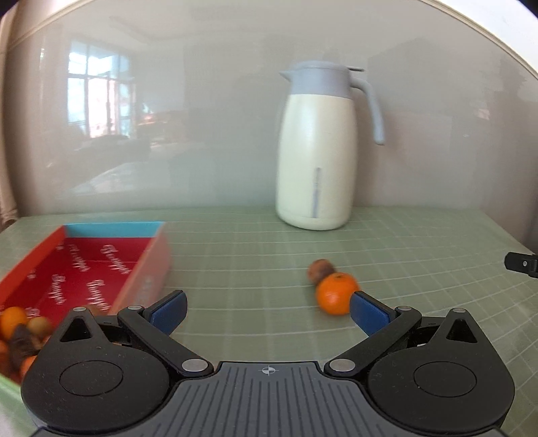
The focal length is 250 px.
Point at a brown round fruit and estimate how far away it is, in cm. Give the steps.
Location: (320, 269)
Edge pixels: (308, 278), (330, 262)
Span in the image = sqrt((330 - 308)**2 + (278 - 262)**2) = 27 px
True span ~ 2.9 cm
Depth = focal length * true span / span in the image = 250 * 2.9 / 27 = 26.9 cm
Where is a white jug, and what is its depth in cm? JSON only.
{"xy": [318, 131], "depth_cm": 33.2}
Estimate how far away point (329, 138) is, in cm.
33.5
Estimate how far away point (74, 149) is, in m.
0.423
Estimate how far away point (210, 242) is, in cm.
35.5
